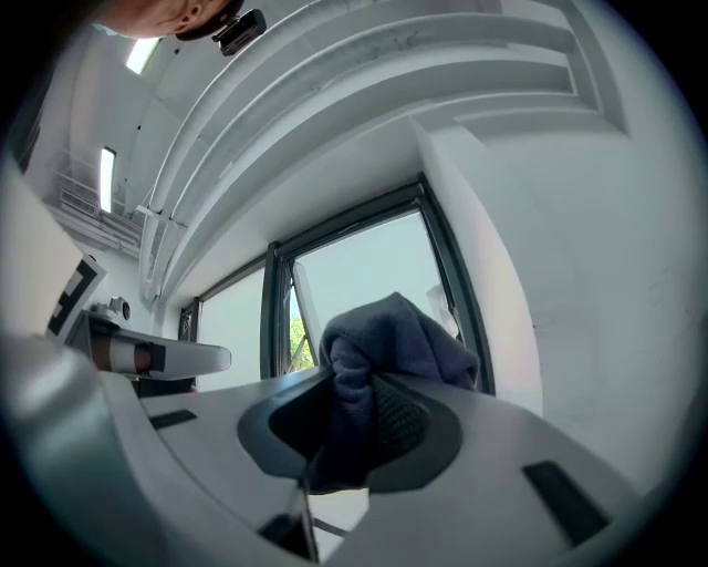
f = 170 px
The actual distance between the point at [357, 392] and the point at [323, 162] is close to 29 inches.
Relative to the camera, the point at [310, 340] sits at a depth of 38 inches.
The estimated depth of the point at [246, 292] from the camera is 48 inches.
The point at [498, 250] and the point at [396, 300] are 11 inches apart.
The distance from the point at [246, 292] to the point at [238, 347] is 18 inches.
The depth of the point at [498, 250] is 9 inches.
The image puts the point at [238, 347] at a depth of 46 inches.
